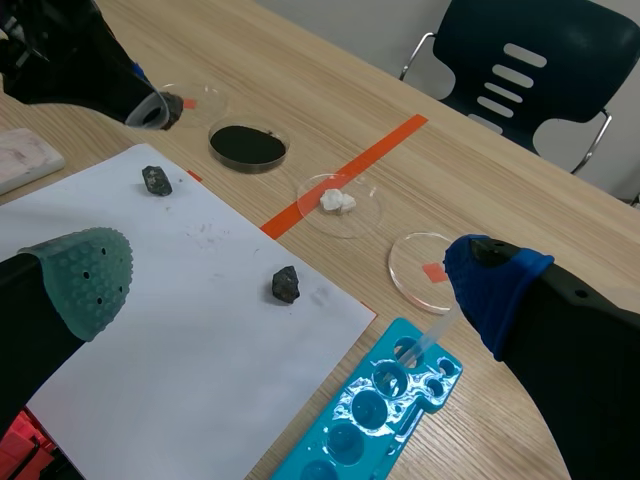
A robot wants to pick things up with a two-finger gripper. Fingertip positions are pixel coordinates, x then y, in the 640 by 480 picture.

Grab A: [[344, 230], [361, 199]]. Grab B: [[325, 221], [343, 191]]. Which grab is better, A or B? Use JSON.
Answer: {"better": "B", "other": "slips"}

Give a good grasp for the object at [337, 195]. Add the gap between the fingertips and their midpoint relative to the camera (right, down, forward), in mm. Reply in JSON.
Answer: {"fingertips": [[310, 217], [349, 189]], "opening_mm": 64, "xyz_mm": [5, -36, 406]}

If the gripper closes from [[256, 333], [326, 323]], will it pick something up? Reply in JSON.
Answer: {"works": false, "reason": "misses"}

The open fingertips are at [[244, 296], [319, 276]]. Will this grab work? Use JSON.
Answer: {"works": true}

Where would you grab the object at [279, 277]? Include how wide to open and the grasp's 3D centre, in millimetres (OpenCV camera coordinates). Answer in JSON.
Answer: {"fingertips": [[258, 291], [307, 284]], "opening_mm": 42, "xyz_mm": [-36, 42, 330]}

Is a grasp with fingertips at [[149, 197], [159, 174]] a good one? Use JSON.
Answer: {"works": true}

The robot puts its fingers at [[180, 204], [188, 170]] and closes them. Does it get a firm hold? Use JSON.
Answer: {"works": false, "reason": "misses"}

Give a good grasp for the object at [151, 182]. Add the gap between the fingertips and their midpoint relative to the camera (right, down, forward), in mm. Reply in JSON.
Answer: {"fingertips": [[142, 194], [171, 179]], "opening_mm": 32, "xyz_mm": [-160, -48, 370]}

